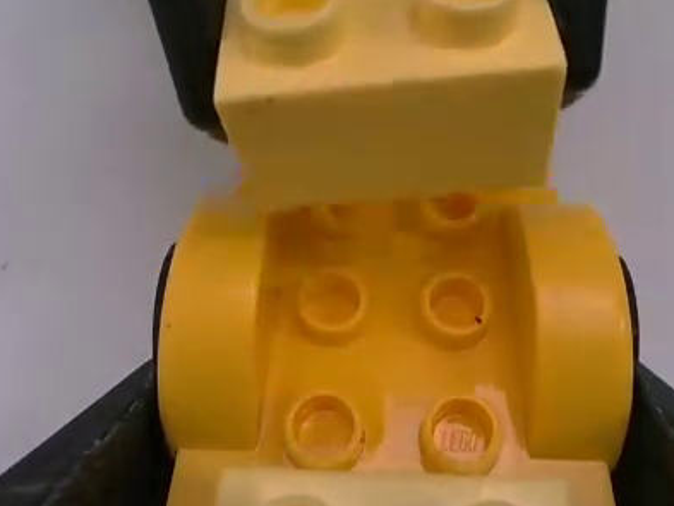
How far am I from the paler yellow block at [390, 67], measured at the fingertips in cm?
5.3 cm.
